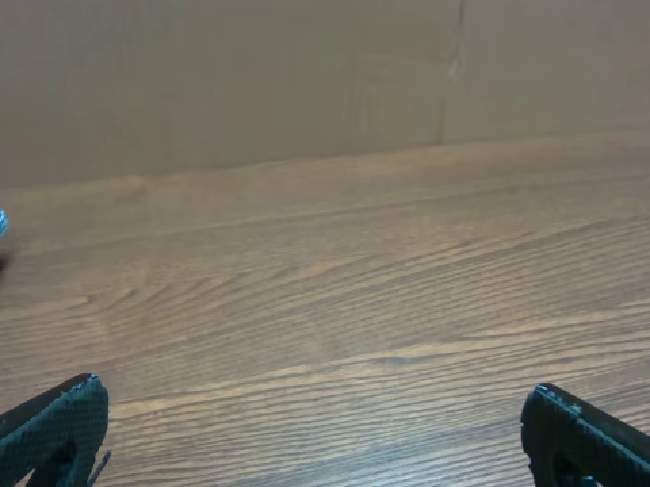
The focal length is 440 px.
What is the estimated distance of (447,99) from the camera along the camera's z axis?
63.2 centimetres

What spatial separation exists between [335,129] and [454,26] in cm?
20.3

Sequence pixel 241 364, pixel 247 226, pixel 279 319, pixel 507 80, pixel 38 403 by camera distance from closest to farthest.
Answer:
pixel 38 403
pixel 241 364
pixel 279 319
pixel 247 226
pixel 507 80

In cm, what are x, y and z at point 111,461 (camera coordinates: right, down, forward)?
(-12.4, 12.8, 25.2)

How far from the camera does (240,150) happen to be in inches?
23.40

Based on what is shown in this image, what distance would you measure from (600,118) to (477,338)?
0.579 meters

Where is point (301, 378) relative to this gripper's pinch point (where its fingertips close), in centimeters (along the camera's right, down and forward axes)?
(-1.4, 6.0, 21.0)

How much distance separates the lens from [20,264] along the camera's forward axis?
1.355 ft

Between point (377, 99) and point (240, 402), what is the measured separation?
0.456m

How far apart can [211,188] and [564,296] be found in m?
0.401

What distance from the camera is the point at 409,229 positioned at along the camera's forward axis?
1.532ft

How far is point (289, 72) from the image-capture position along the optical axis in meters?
0.553

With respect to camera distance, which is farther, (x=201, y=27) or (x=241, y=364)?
(x=201, y=27)

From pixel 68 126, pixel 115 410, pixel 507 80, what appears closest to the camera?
pixel 115 410

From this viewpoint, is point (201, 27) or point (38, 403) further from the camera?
point (201, 27)

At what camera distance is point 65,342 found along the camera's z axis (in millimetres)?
329

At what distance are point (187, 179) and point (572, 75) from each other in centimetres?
58.3

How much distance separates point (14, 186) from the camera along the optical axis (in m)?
0.544

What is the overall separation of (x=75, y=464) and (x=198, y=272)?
0.328 metres

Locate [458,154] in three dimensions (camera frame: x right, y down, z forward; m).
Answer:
(0.193, -0.128, 0.638)

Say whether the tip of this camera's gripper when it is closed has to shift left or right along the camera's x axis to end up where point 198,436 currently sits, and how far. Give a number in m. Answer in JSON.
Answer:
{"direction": "left", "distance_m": 0.075}

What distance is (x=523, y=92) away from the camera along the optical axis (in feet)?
2.156

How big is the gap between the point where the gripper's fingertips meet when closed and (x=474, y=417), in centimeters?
22.2

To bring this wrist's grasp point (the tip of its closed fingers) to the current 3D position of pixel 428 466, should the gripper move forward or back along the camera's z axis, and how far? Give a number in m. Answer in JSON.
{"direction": "forward", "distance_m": 0.158}

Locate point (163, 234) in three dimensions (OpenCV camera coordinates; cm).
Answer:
(-17.0, -0.9, 45.8)

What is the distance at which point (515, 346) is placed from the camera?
32.9 centimetres

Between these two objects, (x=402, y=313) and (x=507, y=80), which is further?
(x=507, y=80)
